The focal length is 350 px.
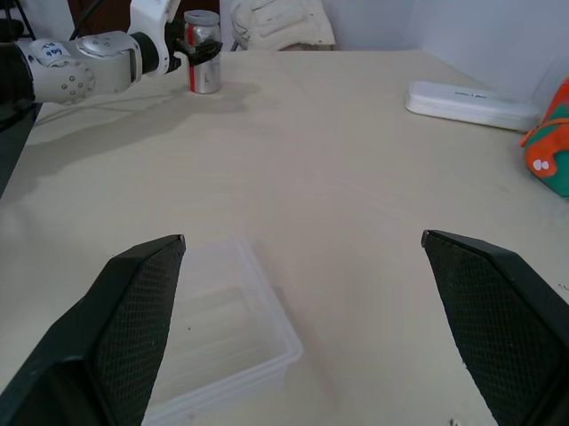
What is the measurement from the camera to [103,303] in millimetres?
64

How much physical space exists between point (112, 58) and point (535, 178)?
0.520 m

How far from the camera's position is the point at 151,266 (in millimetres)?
78

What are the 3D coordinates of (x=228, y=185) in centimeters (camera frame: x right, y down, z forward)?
(-5.4, -2.9, 37.2)

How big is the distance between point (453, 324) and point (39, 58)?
16.49 inches

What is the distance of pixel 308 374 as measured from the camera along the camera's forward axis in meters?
0.226

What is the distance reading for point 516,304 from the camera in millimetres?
66

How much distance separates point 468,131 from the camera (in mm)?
517

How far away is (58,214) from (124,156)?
4.13 inches

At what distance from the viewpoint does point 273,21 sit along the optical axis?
3.696ft

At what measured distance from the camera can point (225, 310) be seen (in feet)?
0.848

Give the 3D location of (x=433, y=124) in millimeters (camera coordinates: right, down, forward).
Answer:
(230, -134, 527)

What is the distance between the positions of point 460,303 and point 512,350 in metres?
0.018

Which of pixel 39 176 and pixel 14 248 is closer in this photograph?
pixel 14 248

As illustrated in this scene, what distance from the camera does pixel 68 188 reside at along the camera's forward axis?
0.348 m

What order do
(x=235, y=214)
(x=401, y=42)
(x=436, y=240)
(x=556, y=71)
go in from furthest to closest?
(x=401, y=42) > (x=556, y=71) > (x=235, y=214) > (x=436, y=240)

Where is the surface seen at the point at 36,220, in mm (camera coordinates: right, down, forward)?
(-218, 6, 312)

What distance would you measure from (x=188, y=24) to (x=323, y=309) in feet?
1.379

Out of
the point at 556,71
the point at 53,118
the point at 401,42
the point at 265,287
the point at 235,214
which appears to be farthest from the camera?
the point at 401,42

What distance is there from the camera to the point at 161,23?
0.419 m

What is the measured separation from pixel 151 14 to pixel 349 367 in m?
0.433

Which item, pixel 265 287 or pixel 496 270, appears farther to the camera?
pixel 265 287

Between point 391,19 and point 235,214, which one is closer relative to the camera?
point 235,214
